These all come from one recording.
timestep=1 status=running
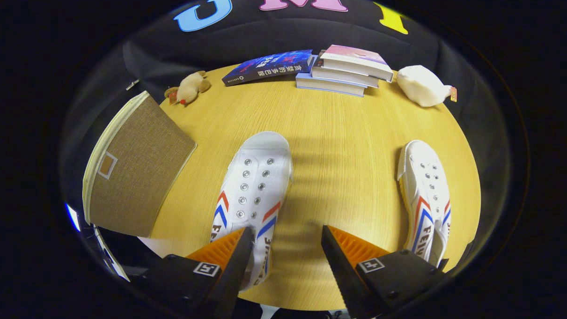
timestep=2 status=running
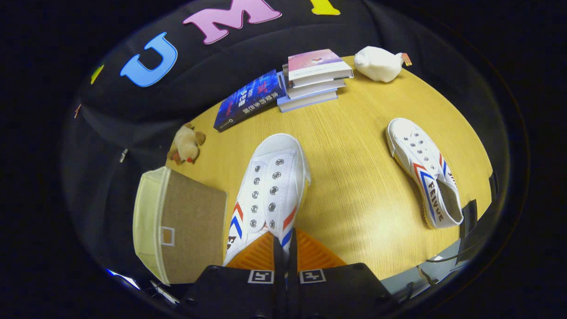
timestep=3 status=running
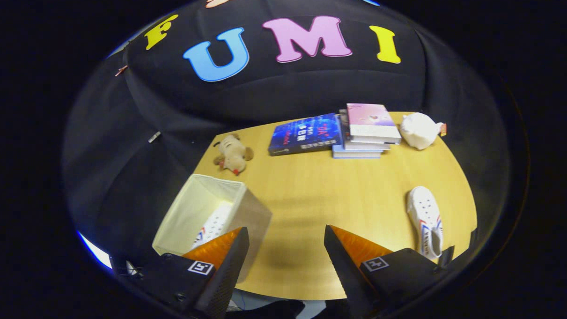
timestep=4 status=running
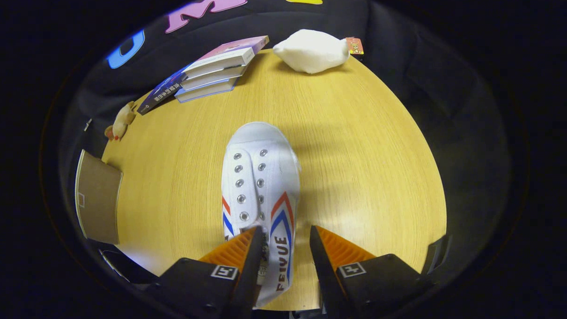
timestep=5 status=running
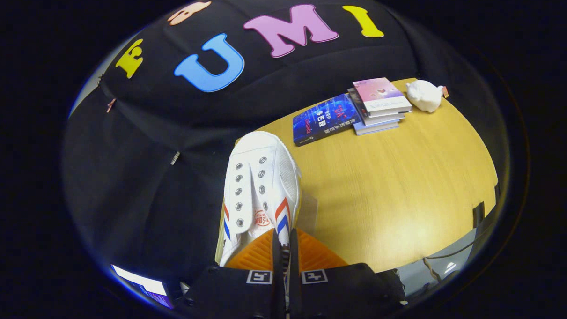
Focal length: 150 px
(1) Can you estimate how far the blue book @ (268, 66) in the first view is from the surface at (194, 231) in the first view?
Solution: 445 millimeters.
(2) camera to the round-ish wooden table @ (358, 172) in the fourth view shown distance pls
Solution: 188 millimeters.
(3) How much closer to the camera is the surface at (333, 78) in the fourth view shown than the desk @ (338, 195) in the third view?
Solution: 96 millimeters.
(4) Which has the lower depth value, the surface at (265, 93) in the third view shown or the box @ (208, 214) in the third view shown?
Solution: The box @ (208, 214) in the third view shown.
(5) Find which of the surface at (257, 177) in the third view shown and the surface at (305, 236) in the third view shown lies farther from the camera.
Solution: The surface at (257, 177) in the third view shown.
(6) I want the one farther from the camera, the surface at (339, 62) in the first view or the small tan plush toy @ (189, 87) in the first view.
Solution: The small tan plush toy @ (189, 87) in the first view.
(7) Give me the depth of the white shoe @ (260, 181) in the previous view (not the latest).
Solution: 156 millimeters.
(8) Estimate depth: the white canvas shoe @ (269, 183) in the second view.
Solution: 153 millimeters.
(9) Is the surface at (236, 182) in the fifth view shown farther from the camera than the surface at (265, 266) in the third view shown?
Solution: No.
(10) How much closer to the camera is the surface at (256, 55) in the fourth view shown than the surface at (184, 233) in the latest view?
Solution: 262 millimeters.
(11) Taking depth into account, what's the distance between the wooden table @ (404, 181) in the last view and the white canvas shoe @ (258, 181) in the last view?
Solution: 392 millimeters.
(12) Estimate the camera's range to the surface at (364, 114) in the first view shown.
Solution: 268 millimeters.
